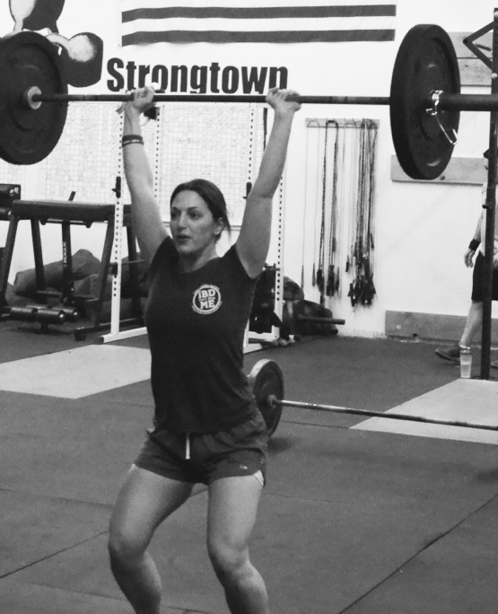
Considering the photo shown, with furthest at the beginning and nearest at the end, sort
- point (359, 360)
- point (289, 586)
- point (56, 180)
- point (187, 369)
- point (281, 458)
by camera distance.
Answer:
point (56, 180) → point (359, 360) → point (281, 458) → point (289, 586) → point (187, 369)

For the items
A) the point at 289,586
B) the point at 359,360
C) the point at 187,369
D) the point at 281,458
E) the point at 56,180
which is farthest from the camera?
the point at 56,180

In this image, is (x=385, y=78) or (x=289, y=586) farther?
(x=385, y=78)

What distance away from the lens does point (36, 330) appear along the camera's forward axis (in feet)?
27.8

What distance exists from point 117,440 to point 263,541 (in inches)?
59.9

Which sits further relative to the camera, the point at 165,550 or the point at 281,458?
the point at 281,458

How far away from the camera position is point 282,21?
8641 mm

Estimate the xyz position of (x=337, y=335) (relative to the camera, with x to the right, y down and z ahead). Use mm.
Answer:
(642, 204, 8718)

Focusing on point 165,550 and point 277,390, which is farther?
point 277,390

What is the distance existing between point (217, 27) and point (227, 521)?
6.74m

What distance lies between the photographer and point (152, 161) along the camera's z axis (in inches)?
335

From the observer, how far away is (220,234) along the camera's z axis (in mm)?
2836

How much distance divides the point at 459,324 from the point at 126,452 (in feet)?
12.7

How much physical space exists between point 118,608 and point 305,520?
108cm

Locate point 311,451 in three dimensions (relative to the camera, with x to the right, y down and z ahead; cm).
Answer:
(27, 62, 520)

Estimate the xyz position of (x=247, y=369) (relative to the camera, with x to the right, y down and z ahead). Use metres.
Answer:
(-0.01, 0.38, 7.27)

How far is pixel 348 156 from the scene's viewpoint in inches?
336

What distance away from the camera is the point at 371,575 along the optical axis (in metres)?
3.59

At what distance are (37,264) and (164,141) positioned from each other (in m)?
1.32

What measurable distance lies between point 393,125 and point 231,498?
1.16m

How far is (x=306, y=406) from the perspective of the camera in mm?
5181

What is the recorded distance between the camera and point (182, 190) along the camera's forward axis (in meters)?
2.72

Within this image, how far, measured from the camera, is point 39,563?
11.8 feet
